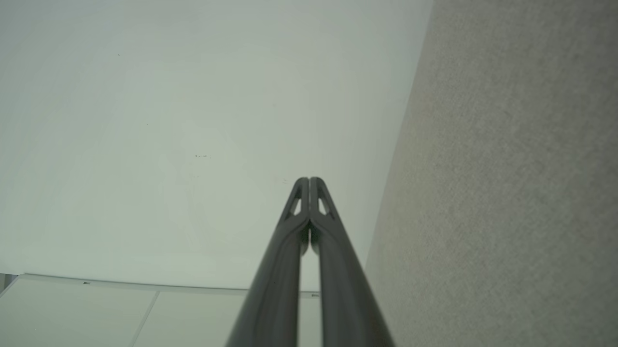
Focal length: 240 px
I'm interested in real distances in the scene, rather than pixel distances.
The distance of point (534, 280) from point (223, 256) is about 0.890 m.
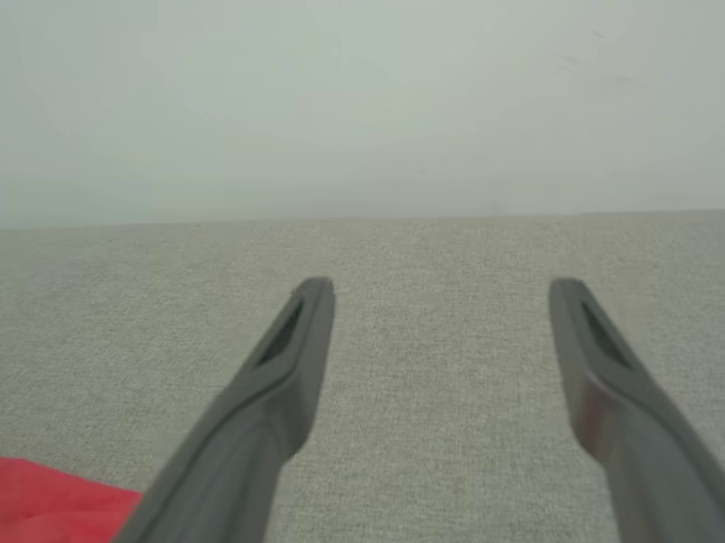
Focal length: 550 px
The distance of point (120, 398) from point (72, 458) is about 0.044 m.
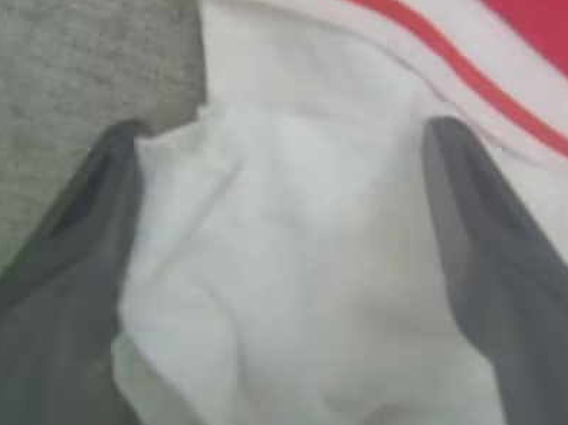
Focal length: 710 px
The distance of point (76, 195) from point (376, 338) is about 0.049 m.
